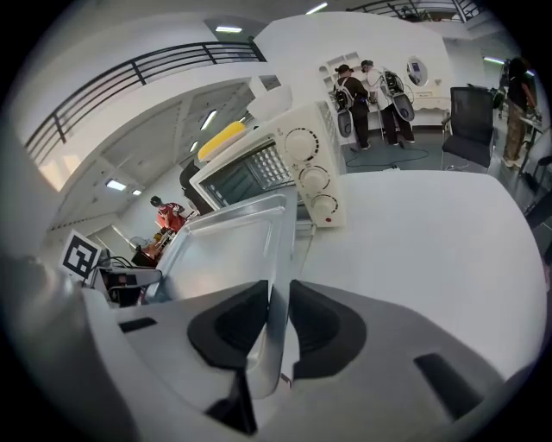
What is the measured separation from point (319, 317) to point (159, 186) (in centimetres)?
575.3

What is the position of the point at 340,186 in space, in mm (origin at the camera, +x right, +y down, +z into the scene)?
(115, -53, 222)

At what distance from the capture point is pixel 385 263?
0.649 feet

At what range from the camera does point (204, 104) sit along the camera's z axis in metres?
2.431

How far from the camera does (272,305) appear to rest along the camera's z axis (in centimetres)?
10.1

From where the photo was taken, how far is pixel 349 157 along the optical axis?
2072 mm

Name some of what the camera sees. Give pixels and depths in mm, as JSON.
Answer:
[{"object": "oven", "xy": [267, 164], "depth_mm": 524}]

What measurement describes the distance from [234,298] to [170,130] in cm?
418.3

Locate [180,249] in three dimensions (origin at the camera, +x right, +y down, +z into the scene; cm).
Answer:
(-21.2, 7.2, 24.1)

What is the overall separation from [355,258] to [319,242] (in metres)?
0.096

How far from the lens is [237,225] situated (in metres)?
0.206

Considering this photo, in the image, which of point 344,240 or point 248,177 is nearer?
point 344,240

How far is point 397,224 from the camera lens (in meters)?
0.232

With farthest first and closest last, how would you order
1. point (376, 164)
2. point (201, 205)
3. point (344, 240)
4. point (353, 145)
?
1. point (353, 145)
2. point (376, 164)
3. point (201, 205)
4. point (344, 240)

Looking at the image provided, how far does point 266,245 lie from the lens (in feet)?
0.507

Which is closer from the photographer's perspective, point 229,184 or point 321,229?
point 321,229

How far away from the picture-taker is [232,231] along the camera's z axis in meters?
0.202

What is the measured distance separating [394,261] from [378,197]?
19.4 centimetres
